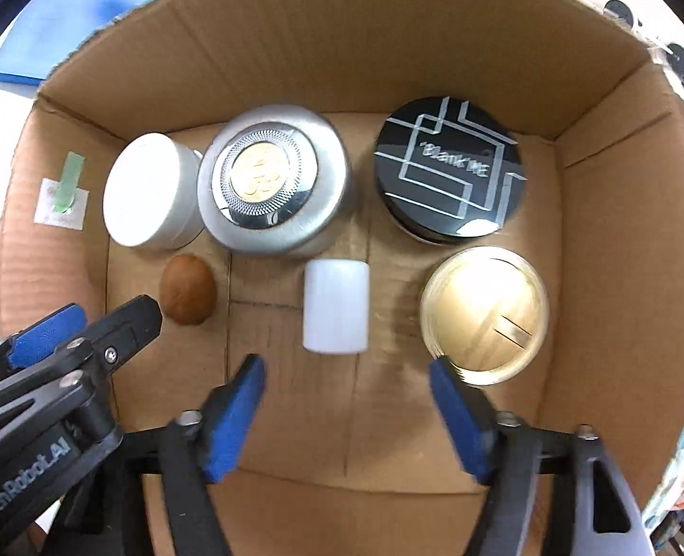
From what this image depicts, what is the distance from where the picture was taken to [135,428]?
0.522ft

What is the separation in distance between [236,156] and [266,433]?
14.4 cm

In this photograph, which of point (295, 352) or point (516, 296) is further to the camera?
point (295, 352)

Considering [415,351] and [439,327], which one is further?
[415,351]

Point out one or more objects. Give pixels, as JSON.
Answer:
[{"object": "white cylinder", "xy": [336, 313]}]

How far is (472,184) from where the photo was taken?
0.10m

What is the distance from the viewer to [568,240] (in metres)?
0.12

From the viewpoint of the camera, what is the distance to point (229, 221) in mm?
98

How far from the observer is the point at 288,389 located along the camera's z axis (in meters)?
0.15

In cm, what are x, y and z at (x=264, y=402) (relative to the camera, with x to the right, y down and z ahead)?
(-4.3, 6.9, 14.9)

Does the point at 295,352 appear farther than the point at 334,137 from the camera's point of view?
Yes

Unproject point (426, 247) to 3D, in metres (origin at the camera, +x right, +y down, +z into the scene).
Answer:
(0.040, -0.015, 0.137)

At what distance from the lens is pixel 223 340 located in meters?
0.15

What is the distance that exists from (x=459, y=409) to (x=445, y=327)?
0.04 metres

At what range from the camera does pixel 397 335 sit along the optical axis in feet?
0.46

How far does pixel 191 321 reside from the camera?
13.6cm

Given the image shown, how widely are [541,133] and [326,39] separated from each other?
11.8 cm

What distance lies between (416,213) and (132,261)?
0.566 ft
